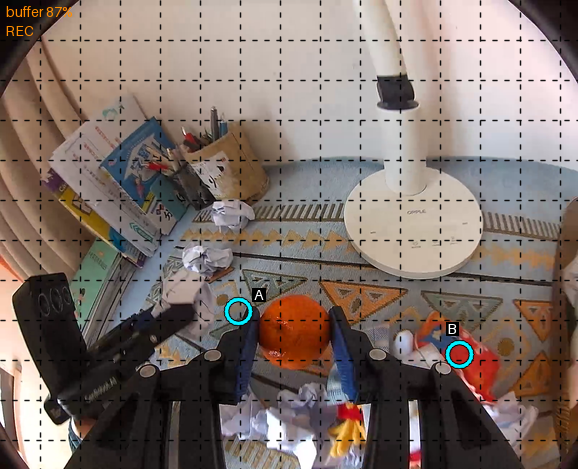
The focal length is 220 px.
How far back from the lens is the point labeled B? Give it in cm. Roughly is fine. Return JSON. {"value_cm": 11}
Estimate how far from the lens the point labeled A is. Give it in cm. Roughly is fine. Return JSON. {"value_cm": 23}
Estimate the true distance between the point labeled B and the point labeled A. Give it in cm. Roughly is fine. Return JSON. {"value_cm": 21}
